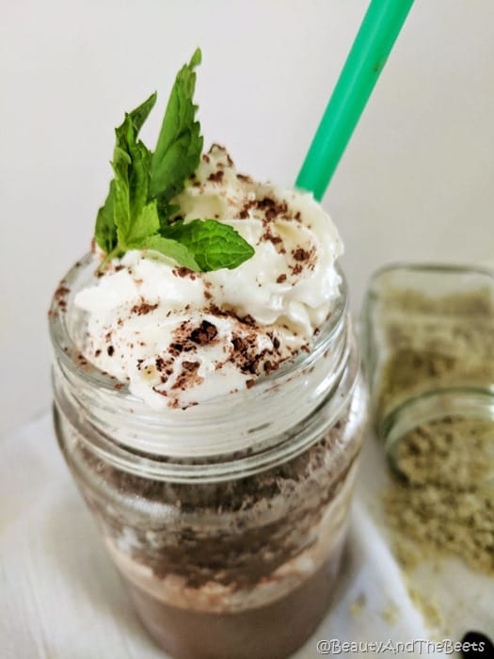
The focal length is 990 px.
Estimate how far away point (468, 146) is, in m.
0.359
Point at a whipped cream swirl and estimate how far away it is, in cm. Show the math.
Position in the image: (217, 305)
Edge pixels: (108, 373), (326, 215)
Size in pixels = sqrt((326 - 108)^2 + (373 - 215)^2) = 269 px
Real size: about 6.6 cm
Distance = focal length * real size / size in pixels = 990 * 6.6 / 269 = 24.3 cm
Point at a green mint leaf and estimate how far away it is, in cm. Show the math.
Position in the image: (178, 138)
Edge pixels: (165, 202), (197, 50)
Size in pixels = sqrt((197 - 165)^2 + (202 - 50)^2) = 155 px
Real size: about 3.9 cm
Distance = focal length * real size / size in pixels = 990 * 3.9 / 155 = 24.9 cm
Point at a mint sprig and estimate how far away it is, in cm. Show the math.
Position in the image: (160, 186)
Edge pixels: (152, 94), (179, 264)
Size in pixels = sqrt((179 - 152)^2 + (264 - 94)^2) = 172 px
Real size: about 4.2 cm
Distance = focal length * real size / size in pixels = 990 * 4.2 / 172 = 24.2 cm
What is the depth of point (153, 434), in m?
0.242
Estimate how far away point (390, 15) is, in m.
0.240
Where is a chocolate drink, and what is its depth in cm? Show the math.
Position in the image: (215, 409)
Edge pixels: (204, 153), (231, 658)
Size in pixels = sqrt((231 - 204)^2 + (658 - 153)^2) = 506 px
Real size: about 12.9 cm
Distance = focal length * real size / size in pixels = 990 * 12.9 / 506 = 25.2 cm
